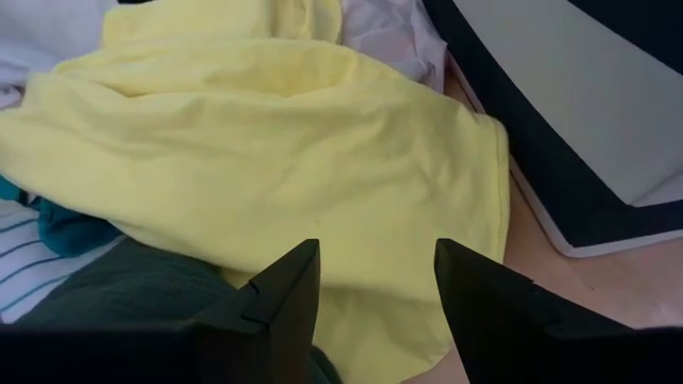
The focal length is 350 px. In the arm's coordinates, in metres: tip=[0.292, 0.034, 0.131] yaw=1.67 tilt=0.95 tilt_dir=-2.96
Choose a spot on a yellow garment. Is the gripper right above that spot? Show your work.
Yellow garment: at (226, 134)
Where the gripper would land: (385, 338)
Error right in the picture ≈ -0.095 m
Error up in the picture ≈ 0.112 m
Picture right, in the arm's axes = (cos(yaw), sin(yaw)) = (cos(1.67), sin(1.67)) = (-0.099, 0.995)
Picture up, in the arm's axes = (-sin(yaw), cos(yaw)) = (-0.995, -0.099)
Move = error right × picture right + error up × picture up = -0.095 × (-0.099, 0.995) + 0.112 × (-0.995, -0.099) = (-0.102, -0.106) m
Goal = tip + move = (0.292, 0.034) + (-0.102, -0.106) = (0.190, -0.072) m
Length of the move = √((-0.102)² + (-0.106)²) = 0.147 m
Lined up (within 0.02 m)? 0.147 ≥ 0.02, so no
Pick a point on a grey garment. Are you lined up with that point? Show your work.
Grey garment: at (143, 284)
Where the gripper would land: (385, 338)
Error right in the picture ≈ -0.121 m
Error up in the picture ≈ 0.014 m
Picture right, in the arm's axes = (cos(yaw), sin(yaw)) = (cos(1.67), sin(1.67)) = (-0.099, 0.995)
Picture up, in the arm's axes = (-sin(yaw), cos(yaw)) = (-0.995, -0.099)
Move = error right × picture right + error up × picture up = -0.121 × (-0.099, 0.995) + 0.014 × (-0.995, -0.099) = (-0.002, -0.122) m
Goal = tip + move = (0.292, 0.034) + (-0.002, -0.122) = (0.290, -0.088) m
Length of the move = √((-0.002)² + (-0.122)²) = 0.122 m
Lined up (within 0.02 m)? 0.122 ≥ 0.02, so no
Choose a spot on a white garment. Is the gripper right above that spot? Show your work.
White garment: at (390, 32)
Where the gripper would land: (385, 338)
Error right in the picture ≈ 0.020 m
Error up in the picture ≈ 0.255 m
Picture right, in the arm's axes = (cos(yaw), sin(yaw)) = (cos(1.67), sin(1.67)) = (-0.099, 0.995)
Picture up, in the arm's axes = (-sin(yaw), cos(yaw)) = (-0.995, -0.099)
Move = error right × picture right + error up × picture up = 0.020 × (-0.099, 0.995) + 0.255 × (-0.995, -0.099) = (-0.256, -0.005) m
Goal = tip + move = (0.292, 0.034) + (-0.256, -0.005) = (0.036, 0.029) m
Length of the move = √((-0.256)² + (-0.005)²) = 0.256 m
Lined up (within 0.02 m)? 0.256 ≥ 0.02, so no
